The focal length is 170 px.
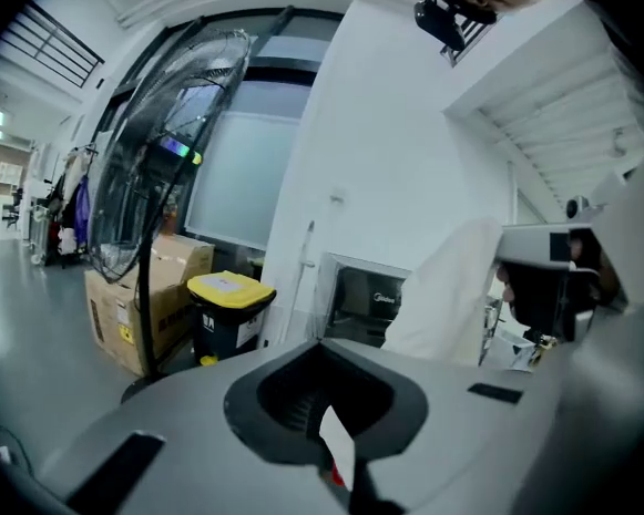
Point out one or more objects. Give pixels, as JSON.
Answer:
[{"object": "white cloth", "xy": [439, 291]}]

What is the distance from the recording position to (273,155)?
1.303 m

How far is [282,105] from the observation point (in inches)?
50.21

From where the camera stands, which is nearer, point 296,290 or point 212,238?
point 296,290

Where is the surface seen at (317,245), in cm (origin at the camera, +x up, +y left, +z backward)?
(7.9, 2.9, -107.6)

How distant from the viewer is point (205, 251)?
1045 millimetres

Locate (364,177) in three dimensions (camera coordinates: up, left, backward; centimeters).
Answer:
(54.5, -29.1, -106.6)

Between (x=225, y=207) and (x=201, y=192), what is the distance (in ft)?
1.029

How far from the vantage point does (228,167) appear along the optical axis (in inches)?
50.45

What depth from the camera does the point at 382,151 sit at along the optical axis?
41.78 inches

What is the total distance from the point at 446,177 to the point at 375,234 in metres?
0.826

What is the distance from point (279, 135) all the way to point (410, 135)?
1118 millimetres

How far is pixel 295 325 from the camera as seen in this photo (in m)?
0.911

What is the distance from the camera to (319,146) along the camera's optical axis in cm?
102.2

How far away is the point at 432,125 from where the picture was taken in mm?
1078

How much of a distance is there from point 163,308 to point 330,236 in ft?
3.513

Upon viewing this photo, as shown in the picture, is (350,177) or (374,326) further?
(350,177)

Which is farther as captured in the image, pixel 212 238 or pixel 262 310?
pixel 212 238
